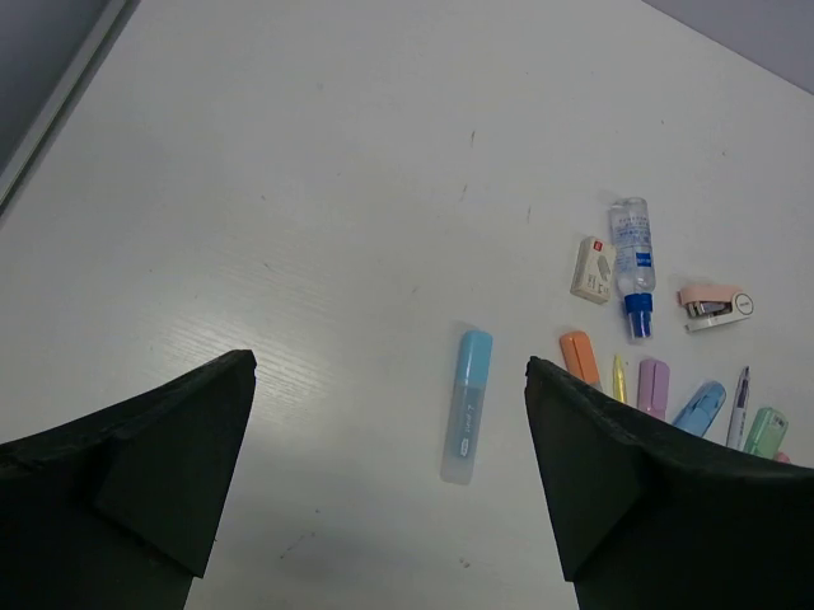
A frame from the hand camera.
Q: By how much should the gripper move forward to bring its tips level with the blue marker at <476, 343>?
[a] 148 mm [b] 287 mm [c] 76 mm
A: a
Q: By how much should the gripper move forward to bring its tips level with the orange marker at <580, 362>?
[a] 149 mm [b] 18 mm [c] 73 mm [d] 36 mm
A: a
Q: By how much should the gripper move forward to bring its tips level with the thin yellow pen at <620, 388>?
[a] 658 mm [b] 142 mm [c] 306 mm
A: b
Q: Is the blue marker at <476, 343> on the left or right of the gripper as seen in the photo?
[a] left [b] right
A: b
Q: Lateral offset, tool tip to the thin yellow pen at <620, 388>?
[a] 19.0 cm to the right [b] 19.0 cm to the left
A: a
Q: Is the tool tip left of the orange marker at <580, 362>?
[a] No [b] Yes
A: b
